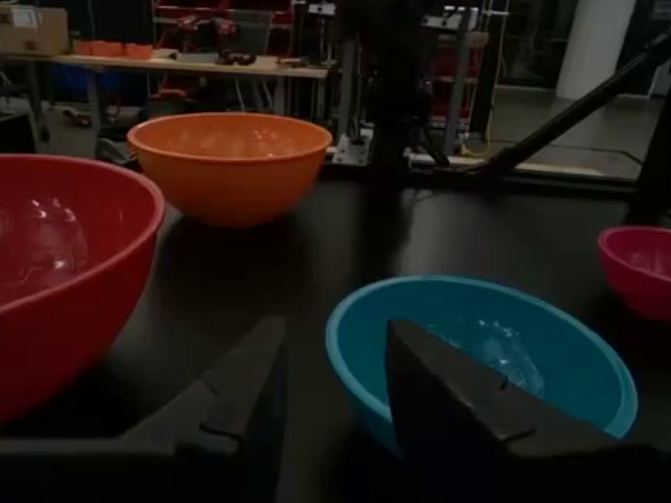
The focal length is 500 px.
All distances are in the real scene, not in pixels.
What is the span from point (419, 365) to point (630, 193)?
761mm

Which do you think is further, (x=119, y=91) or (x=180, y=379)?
(x=119, y=91)

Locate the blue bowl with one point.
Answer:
(480,353)

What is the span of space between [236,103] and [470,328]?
9.702 feet

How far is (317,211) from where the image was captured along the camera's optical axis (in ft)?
1.959

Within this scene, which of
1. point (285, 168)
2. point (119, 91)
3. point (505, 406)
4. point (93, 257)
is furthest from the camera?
point (119, 91)

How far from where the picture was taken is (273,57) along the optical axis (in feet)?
10.010

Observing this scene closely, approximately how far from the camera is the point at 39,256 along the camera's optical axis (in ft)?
1.179

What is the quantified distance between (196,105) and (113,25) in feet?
4.513

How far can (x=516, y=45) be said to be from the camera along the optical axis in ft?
15.998

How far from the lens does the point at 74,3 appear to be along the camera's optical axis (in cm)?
338.3

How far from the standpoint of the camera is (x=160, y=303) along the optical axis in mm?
391

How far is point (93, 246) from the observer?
0.362m

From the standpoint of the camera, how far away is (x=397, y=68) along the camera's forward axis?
0.644 meters

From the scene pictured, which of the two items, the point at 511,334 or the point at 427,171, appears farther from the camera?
the point at 427,171

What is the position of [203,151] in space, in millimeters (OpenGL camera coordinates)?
(-166, 126, -620)

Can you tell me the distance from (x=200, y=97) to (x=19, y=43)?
38.69 inches

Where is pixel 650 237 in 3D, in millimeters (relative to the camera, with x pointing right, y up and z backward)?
(287, 13, -474)
